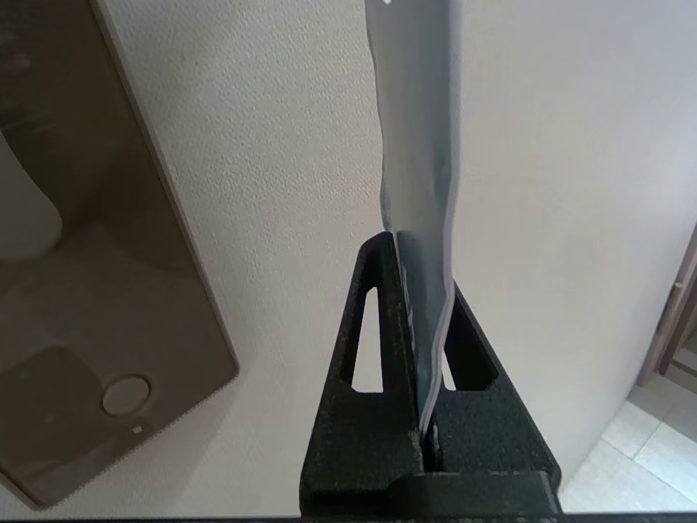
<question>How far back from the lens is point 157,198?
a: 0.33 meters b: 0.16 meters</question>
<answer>b: 0.16 meters</answer>
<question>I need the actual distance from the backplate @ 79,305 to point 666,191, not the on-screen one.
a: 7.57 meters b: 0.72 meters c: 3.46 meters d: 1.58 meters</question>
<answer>b: 0.72 meters</answer>
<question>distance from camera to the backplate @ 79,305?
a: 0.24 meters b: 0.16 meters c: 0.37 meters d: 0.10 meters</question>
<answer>b: 0.16 meters</answer>
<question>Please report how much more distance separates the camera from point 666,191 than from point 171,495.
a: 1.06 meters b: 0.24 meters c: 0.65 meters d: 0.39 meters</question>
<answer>d: 0.39 meters</answer>
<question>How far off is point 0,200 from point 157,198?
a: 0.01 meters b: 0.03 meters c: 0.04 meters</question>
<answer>c: 0.04 meters</answer>
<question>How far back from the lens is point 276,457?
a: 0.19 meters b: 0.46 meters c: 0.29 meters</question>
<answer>c: 0.29 meters</answer>
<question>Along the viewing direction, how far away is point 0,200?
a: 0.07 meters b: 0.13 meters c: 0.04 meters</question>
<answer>b: 0.13 meters</answer>
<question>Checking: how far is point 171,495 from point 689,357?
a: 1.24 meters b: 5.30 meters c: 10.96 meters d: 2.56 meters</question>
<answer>a: 1.24 meters</answer>
